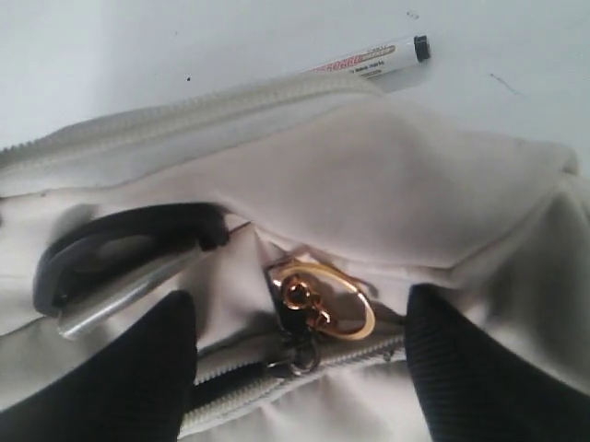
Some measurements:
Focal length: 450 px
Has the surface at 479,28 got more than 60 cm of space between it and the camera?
no
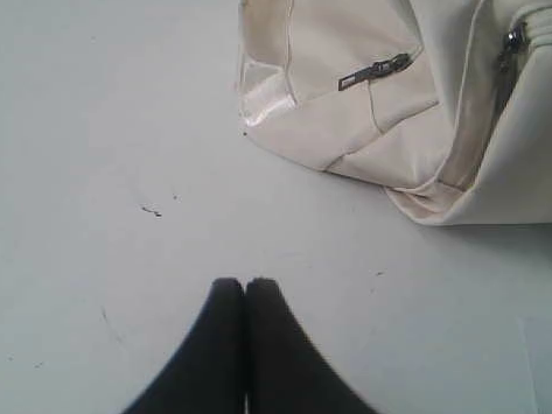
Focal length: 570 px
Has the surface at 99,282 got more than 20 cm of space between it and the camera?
yes
